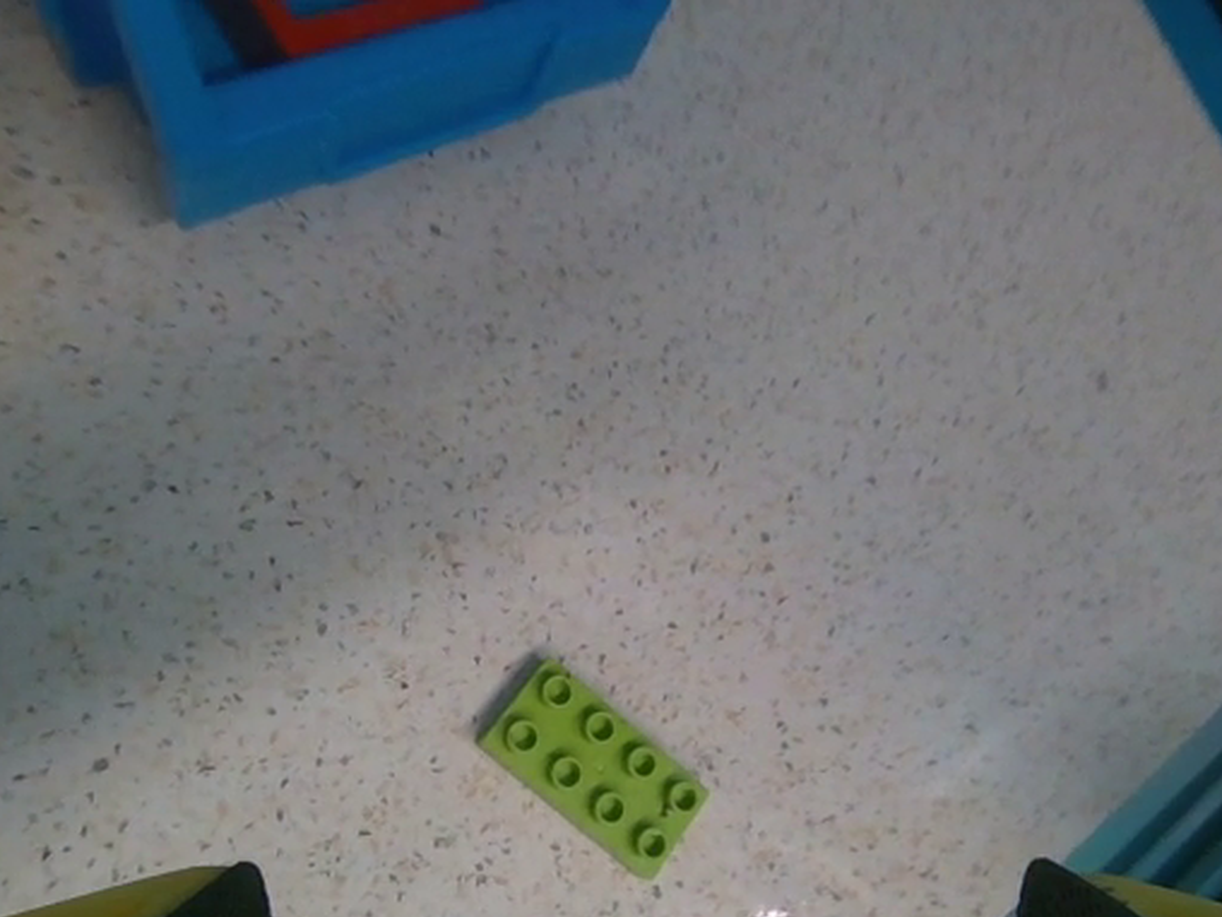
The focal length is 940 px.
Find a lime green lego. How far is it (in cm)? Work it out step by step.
Location: (561, 740)
Opposite edges: (513, 700), (680, 837)
Apparent size = √((680 - 513)² + (837 - 700)²) = 216 px
True size ≈ 6.2 cm
Depth = focal length · true size / apparent size = 940 · 6.2 / 216 = 27.0 cm
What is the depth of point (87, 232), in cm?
25.5
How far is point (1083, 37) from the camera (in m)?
0.43
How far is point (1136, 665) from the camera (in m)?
0.36
